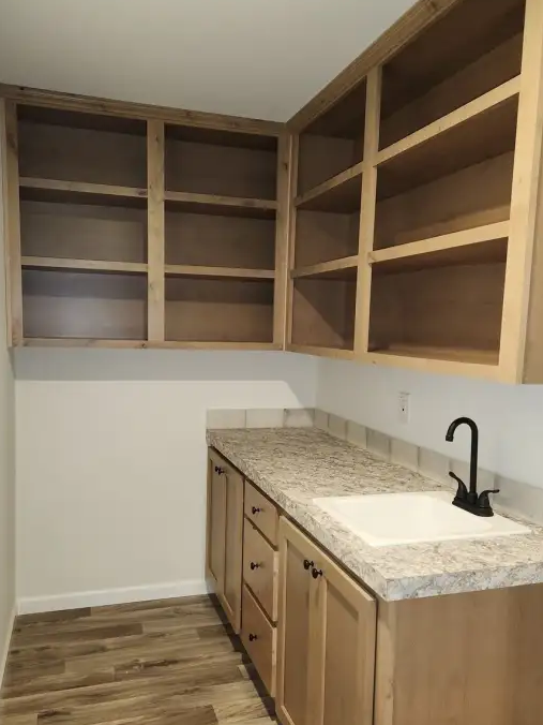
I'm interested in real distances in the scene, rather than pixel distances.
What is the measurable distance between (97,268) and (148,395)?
74cm

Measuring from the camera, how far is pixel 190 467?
307 centimetres

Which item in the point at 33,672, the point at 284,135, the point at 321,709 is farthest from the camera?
the point at 284,135

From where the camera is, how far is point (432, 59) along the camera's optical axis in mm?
1963

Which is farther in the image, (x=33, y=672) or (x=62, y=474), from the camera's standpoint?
(x=62, y=474)

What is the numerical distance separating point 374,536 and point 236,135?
2.08 meters

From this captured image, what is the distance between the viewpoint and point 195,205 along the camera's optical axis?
2782 millimetres

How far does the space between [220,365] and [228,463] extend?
63 centimetres

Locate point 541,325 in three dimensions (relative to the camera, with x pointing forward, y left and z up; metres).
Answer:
(1.38, -0.65, 0.09)

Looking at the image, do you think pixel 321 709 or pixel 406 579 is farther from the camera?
pixel 321 709

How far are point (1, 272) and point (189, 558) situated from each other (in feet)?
5.88

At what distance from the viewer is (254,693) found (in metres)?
2.28

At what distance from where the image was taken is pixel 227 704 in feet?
7.23

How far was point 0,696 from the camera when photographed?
7.13 ft

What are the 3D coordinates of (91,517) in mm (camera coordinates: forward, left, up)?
(2927, 957, -824)

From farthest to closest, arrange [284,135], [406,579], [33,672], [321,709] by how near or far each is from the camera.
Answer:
[284,135], [33,672], [321,709], [406,579]

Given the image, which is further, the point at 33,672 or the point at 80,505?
the point at 80,505

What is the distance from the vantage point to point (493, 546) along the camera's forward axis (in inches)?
57.8

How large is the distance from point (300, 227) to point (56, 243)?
1201 millimetres

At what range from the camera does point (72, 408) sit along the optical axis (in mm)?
2857

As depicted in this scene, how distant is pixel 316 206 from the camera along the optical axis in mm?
2730

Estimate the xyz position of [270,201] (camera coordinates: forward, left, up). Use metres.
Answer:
(2.84, 0.01, 0.80)

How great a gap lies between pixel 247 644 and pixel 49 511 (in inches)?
49.3
